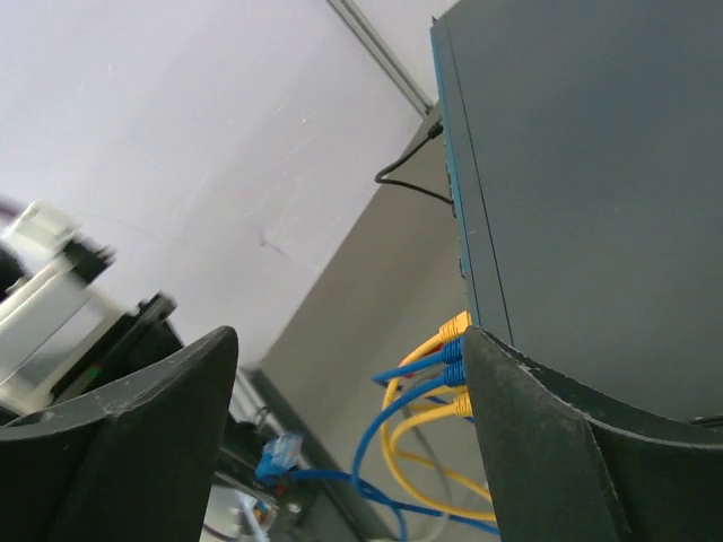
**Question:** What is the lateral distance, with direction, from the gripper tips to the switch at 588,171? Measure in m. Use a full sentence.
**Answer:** The TCP must translate sideways to align with the switch at 588,171, by 0.123 meters to the right.

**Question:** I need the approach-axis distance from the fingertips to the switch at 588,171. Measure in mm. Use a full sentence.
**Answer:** The along-axis distance from the fingertips to the switch at 588,171 works out to 110 millimeters.

